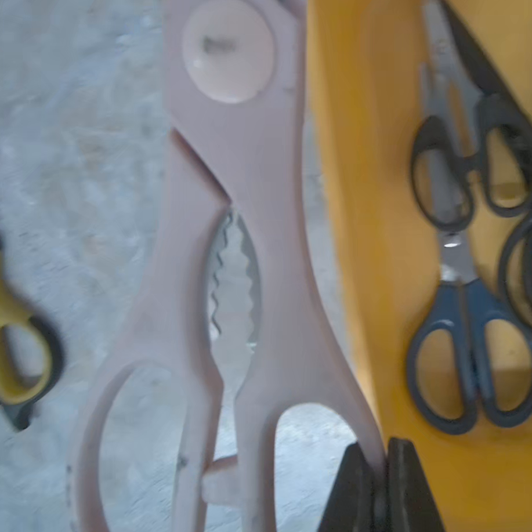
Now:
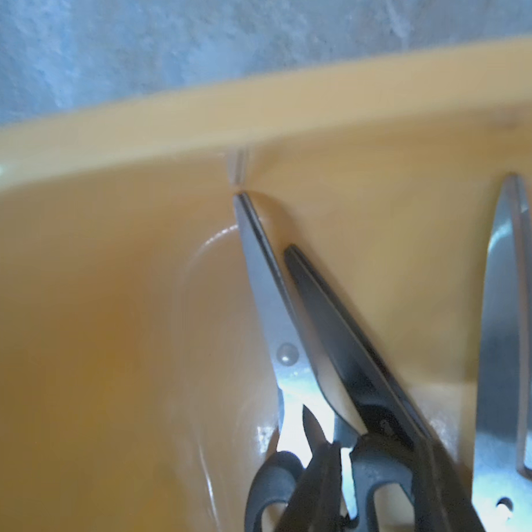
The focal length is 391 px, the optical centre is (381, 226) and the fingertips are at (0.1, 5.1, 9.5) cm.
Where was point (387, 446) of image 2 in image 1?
[497, 98]
